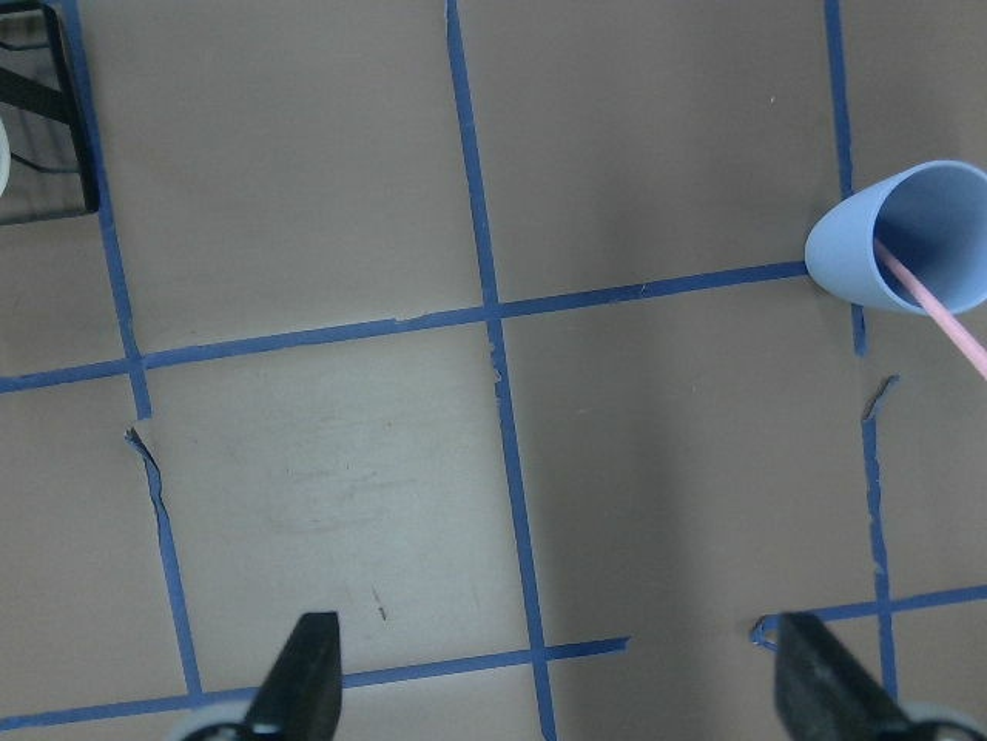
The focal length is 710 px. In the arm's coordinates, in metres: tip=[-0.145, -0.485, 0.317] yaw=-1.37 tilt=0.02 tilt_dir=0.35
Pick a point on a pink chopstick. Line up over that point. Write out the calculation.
Pink chopstick: pixel (964, 340)
Going straight down, the gripper lands at: (518, 416)
Offset right in the image: about 0.219 m
Offset up in the image: about 0.054 m
Image right, in the arm's axes = (cos(yaw), sin(yaw)) = (cos(-1.37), sin(-1.37)) = (0.199, -0.980)
Image up, in the arm's axes = (-sin(yaw), cos(yaw)) = (0.980, 0.199)
Move = offset right * image right + offset up * image up = 0.219 * (0.199, -0.980) + 0.054 * (0.980, 0.199) = (0.097, -0.204) m
Goal = tip + move = (-0.145, -0.485) + (0.097, -0.204) = (-0.048, -0.689) m
Length of the move = sqrt(0.097^2 + (-0.204)^2) = 0.226 m
Lined up already (within 0.02 m)? 0.226 >= 0.02, so no
